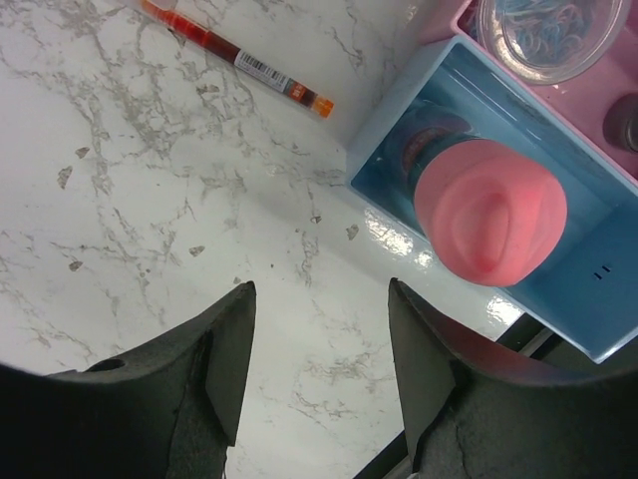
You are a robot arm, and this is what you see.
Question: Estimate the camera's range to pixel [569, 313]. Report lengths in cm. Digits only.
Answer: 23.2

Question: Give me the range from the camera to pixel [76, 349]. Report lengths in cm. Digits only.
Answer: 29.1

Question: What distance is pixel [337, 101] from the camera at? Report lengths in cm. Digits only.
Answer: 22.6

